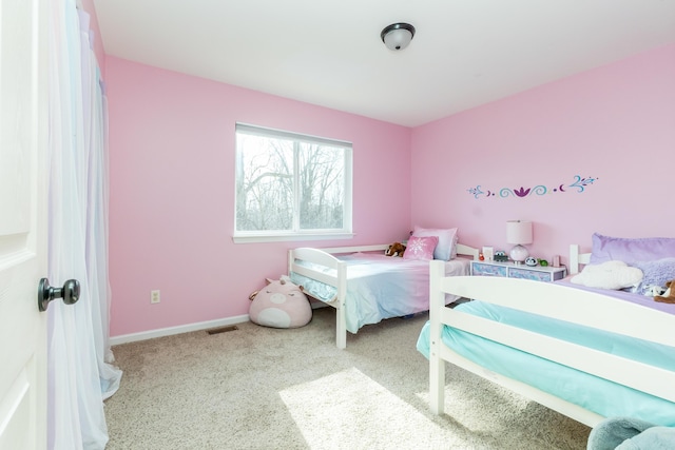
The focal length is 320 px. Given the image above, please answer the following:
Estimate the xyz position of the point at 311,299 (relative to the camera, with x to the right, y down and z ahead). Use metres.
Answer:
(-0.28, 0.82, 3.55)

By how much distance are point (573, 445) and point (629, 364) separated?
0.70 metres

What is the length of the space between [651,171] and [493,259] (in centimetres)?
146

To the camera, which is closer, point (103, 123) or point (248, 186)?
point (103, 123)

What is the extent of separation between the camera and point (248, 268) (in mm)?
3203

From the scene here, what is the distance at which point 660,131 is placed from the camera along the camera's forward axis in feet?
8.05

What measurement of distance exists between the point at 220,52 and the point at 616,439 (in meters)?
3.05

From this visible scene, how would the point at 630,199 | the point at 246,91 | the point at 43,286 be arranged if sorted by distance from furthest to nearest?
the point at 246,91 > the point at 630,199 > the point at 43,286

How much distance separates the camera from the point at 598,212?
9.13ft

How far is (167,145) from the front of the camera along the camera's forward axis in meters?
2.80

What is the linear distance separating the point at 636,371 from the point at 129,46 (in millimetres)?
3440

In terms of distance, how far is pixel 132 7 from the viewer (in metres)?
2.03

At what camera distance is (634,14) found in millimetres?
2045

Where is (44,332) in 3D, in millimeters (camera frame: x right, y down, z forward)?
(-630, 232, 694)

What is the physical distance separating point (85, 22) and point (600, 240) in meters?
3.53

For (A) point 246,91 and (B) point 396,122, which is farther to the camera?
(B) point 396,122

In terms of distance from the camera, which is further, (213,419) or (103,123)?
(103,123)

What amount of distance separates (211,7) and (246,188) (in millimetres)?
1625

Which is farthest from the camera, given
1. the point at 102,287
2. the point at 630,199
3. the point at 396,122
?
the point at 396,122

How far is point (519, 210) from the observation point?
335 centimetres

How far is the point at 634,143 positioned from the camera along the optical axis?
2584mm

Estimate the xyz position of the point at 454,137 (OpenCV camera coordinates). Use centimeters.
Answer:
(143, -107, 395)

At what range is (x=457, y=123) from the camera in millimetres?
3914
